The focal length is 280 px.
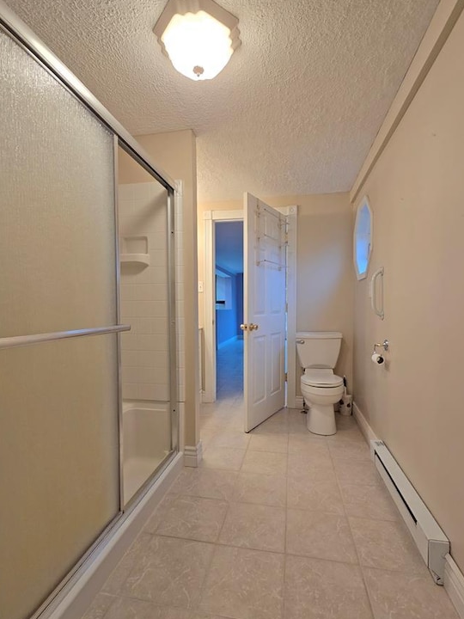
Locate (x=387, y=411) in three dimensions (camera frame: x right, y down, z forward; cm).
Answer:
(96, 64, 171)

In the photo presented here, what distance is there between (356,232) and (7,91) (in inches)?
98.6

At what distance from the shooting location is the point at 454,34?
1010 mm

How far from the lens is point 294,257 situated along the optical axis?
287 cm

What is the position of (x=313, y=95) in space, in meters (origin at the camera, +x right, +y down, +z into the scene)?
(0.43, -1.13, 1.51)

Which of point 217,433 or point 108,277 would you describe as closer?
point 108,277

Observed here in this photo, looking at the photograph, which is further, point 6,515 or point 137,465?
point 137,465

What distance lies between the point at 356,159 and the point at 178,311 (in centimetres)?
180

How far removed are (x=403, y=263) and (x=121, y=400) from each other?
1559 mm

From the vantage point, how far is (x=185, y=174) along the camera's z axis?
6.03 feet

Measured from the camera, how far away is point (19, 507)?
0.78 meters

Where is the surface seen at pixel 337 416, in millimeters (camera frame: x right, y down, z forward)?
(1007, 1035, 2640)

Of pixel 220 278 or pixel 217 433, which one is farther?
pixel 220 278

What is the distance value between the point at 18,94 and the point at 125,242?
1043 millimetres

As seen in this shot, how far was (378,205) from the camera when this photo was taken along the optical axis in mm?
1942

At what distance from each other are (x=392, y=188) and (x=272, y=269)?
1204mm

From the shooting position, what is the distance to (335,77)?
1391 mm

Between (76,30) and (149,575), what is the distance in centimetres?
219

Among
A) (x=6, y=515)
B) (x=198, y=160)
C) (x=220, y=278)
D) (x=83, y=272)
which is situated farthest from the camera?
(x=220, y=278)

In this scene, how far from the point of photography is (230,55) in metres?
1.22

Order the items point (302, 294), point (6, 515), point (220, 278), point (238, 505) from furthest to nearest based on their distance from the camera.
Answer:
1. point (220, 278)
2. point (302, 294)
3. point (238, 505)
4. point (6, 515)

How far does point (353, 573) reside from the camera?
104 centimetres

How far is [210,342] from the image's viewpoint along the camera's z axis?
9.93 ft
